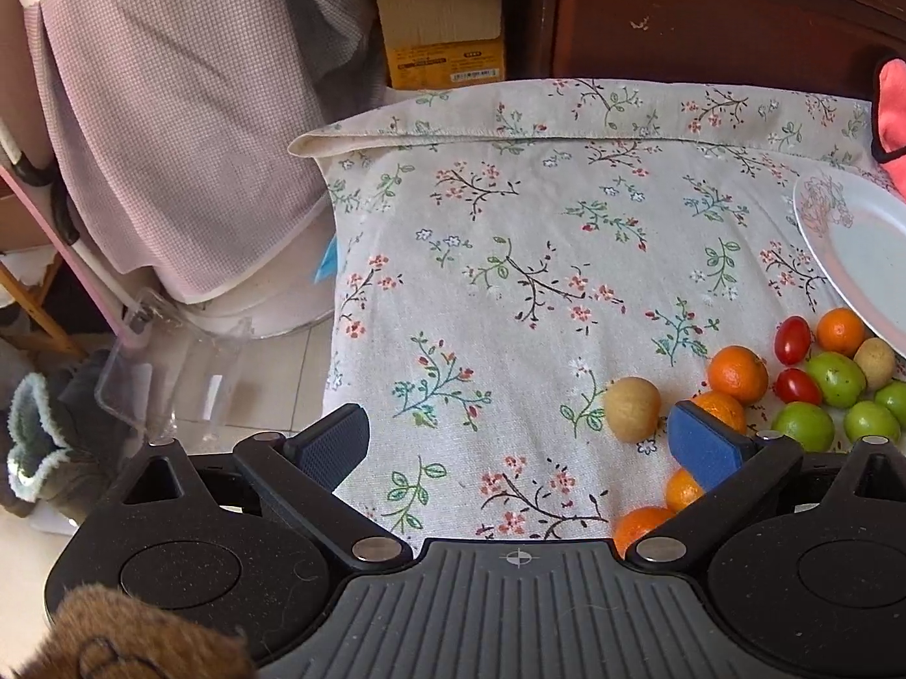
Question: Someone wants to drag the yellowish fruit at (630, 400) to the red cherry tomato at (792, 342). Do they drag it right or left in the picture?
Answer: right

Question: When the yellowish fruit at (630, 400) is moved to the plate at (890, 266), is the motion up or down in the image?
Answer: up

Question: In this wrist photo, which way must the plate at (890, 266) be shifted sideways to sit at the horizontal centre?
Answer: left

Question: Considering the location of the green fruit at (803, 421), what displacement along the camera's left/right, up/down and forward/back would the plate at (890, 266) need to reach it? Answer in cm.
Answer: left by 14.4 cm, down by 8.0 cm, back by 9.2 cm

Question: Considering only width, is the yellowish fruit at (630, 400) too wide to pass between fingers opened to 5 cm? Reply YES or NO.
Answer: NO

